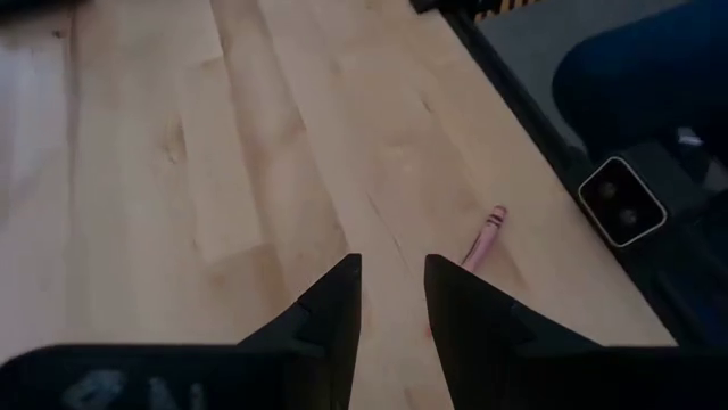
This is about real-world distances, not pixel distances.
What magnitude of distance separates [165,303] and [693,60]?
68.1 cm

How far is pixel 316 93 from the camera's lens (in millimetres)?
300

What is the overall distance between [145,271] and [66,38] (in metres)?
0.283

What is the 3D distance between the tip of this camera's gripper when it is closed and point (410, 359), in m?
0.119

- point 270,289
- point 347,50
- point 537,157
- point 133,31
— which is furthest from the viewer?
point 133,31

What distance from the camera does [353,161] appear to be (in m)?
0.269

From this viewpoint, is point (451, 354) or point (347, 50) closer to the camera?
point (451, 354)

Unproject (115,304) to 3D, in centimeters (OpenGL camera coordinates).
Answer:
(-16.2, -6.2, -23.6)

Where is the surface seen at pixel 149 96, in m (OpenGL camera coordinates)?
(-0.188, 0.097, -0.316)

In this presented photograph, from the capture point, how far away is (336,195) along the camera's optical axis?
0.258 meters

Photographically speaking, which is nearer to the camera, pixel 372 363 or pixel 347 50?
pixel 372 363

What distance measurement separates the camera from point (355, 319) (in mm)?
87

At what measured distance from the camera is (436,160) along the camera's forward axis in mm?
263

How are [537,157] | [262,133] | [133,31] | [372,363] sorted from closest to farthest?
1. [372,363]
2. [537,157]
3. [262,133]
4. [133,31]

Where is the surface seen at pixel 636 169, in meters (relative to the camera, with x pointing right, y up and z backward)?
(0.140, 0.020, -0.189)

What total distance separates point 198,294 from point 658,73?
63.3 centimetres

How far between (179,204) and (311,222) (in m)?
0.100

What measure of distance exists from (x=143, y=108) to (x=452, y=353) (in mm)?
329

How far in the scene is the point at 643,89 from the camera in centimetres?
52.3

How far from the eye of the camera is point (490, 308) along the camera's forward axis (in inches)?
2.80

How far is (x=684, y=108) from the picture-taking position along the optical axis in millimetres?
522

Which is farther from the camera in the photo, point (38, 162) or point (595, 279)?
point (38, 162)

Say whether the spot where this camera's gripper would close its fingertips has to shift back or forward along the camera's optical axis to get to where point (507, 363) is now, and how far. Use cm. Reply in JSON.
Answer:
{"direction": "back", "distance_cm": 5.0}

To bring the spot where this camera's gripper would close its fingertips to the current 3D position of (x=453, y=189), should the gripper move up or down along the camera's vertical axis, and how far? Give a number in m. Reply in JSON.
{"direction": "up", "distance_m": 0.032}

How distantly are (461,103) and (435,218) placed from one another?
100mm

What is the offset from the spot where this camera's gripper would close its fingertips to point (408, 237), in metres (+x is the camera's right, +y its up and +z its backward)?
(0.017, 0.000, -0.130)

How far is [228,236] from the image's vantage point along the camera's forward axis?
25.1 cm
